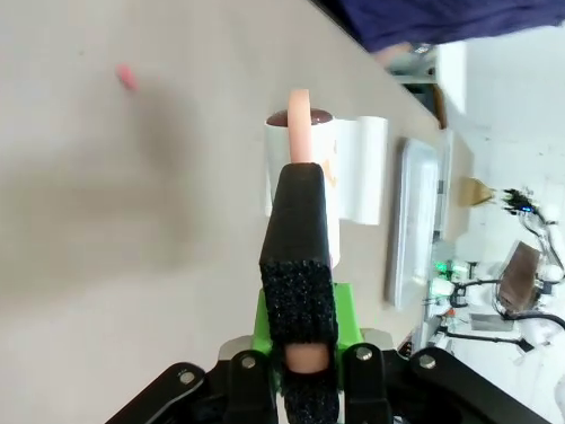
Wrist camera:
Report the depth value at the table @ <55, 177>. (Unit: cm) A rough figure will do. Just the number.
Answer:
21
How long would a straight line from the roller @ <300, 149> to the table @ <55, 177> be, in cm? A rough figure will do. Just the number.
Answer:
15
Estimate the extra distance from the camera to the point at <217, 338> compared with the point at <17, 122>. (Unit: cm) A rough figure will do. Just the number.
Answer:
17
